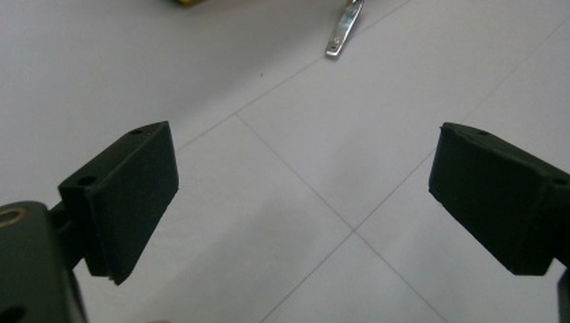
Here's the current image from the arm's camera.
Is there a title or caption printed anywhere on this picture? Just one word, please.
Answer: No
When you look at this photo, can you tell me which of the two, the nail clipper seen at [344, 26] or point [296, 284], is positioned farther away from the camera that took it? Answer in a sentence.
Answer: Of the nail clipper seen at [344, 26] and point [296, 284], the more distant from the viewpoint is the nail clipper seen at [344, 26].
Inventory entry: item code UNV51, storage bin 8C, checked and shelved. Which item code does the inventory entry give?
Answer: UNV51
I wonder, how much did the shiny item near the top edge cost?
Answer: I can't tell its price from a photo.
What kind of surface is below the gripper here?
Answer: It's a pale, smooth surface crossed by thin straight lines, a bit like tiles.
